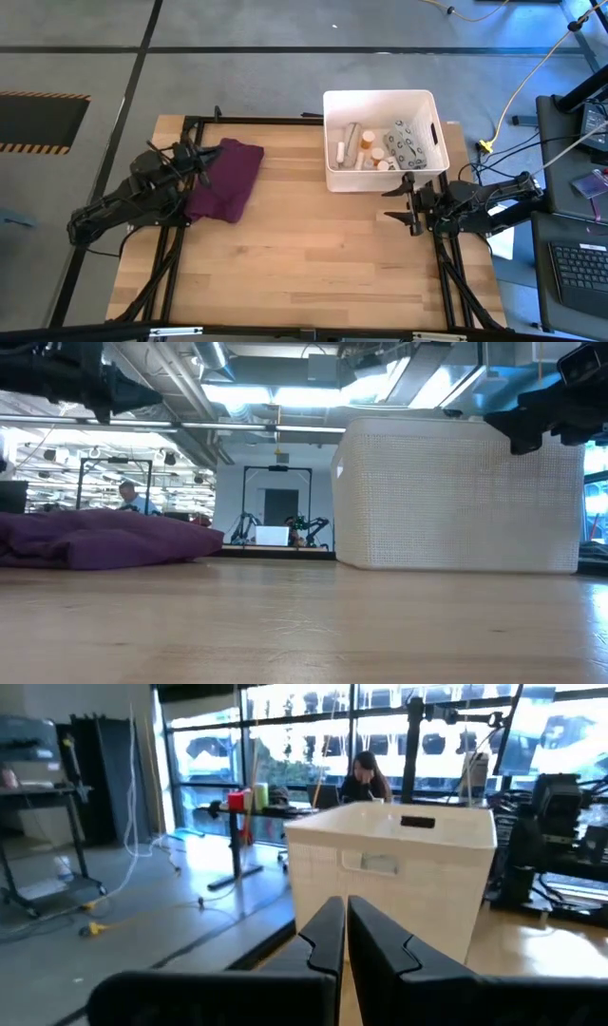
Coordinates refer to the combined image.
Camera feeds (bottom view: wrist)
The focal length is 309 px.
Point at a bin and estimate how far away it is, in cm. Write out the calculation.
Location: (399, 864)
Edges: (289, 850), (484, 888)
Span in the image = √((484 - 289)² + (888 - 850)²) = 199 px
Physical span ≈ 27.7 cm
Depth = focal length · physical span / span in the image = 309 · 27.7 / 199 = 43.0 cm
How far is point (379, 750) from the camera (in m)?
3.144
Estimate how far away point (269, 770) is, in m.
3.770
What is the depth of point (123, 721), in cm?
382.2
